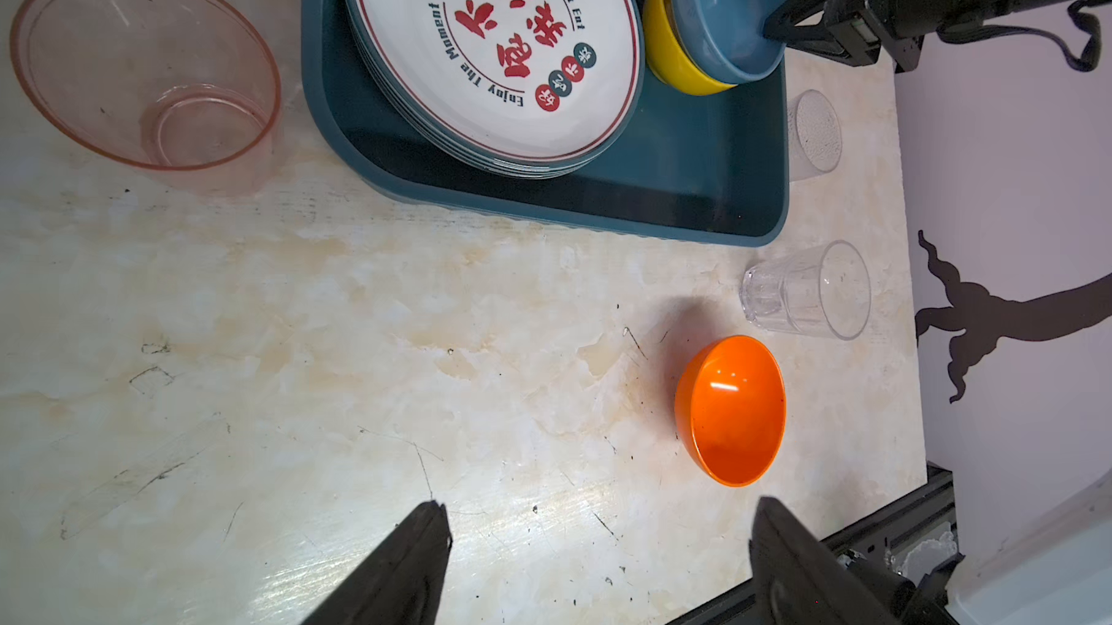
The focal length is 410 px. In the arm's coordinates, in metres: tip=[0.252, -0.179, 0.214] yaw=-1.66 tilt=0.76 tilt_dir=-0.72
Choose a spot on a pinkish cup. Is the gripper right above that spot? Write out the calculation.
Pinkish cup: pixel (147, 69)
Where the gripper would land: (435, 410)
Offset right in the picture ≈ -0.149 m
Offset up in the picture ≈ 0.171 m
Picture right, in the arm's axes = (cos(yaw), sin(yaw)) = (cos(-1.66), sin(-1.66)) = (-0.089, -0.996)
Picture up, in the arm's axes = (-sin(yaw), cos(yaw)) = (0.996, -0.089)
Move = offset right × picture right + offset up × picture up = -0.149 × (-0.089, -0.996) + 0.171 × (0.996, -0.089) = (0.184, 0.133) m
Goal = tip + move = (0.252, -0.179) + (0.184, 0.133) = (0.436, -0.046) m
Distance to move = √(0.184² + 0.133²) = 0.227 m
Lined up (within 0.02 m)? 0.227 ≥ 0.02, so no
